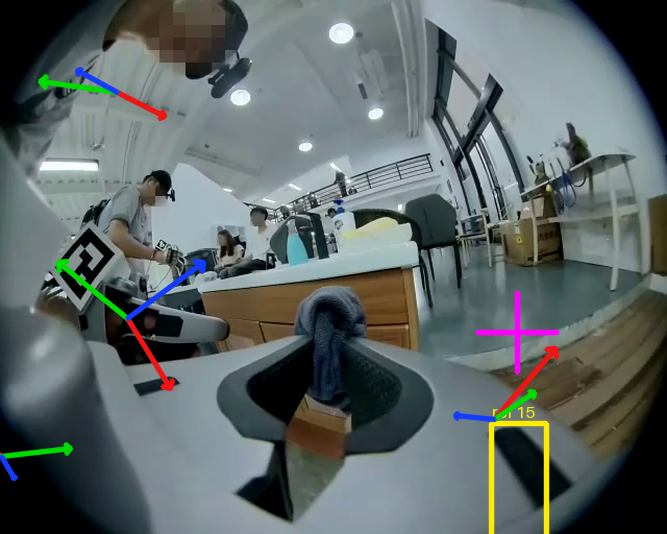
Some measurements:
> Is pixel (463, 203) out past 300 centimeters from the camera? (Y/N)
Y
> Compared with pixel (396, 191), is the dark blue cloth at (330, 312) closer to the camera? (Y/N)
Y
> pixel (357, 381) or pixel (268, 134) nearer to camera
Pixel (357, 381) is the nearer one.
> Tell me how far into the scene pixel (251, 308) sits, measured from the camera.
It's 30 centimeters away.
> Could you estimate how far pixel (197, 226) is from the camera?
296 centimeters from the camera.
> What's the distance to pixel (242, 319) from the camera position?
I'd estimate 32 centimeters.
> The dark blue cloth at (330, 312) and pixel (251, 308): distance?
About 27 centimeters.
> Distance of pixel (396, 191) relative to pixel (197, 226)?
About 624 centimeters apart.
